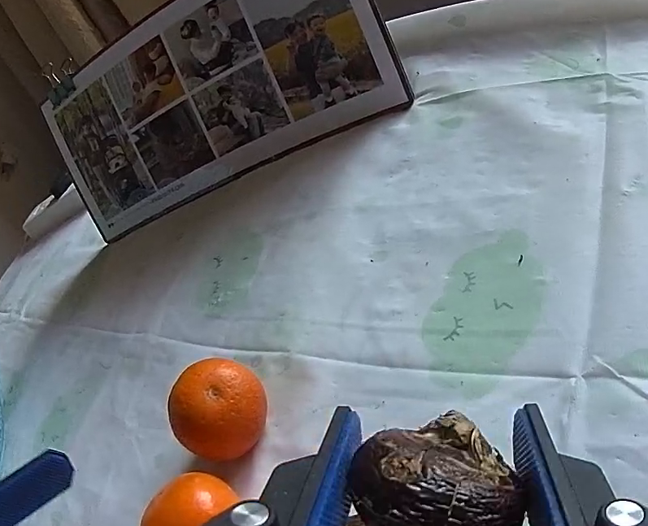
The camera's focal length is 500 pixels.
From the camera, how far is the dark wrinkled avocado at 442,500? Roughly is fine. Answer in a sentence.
Seen from the camera, the dark wrinkled avocado at 442,500 lies at a depth of 9 cm.
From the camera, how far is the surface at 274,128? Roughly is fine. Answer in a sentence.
Seen from the camera, the surface at 274,128 lies at a depth of 34 cm.
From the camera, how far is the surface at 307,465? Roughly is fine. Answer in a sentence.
Seen from the camera, the surface at 307,465 lies at a depth of 10 cm.
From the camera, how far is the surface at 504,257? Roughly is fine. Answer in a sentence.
Seen from the camera, the surface at 504,257 lies at a depth of 19 cm.
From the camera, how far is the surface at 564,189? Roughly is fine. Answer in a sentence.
Seen from the camera, the surface at 564,189 lies at a depth of 19 cm.
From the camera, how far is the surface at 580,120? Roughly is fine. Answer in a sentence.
Seen from the camera, the surface at 580,120 lies at a depth of 22 cm.
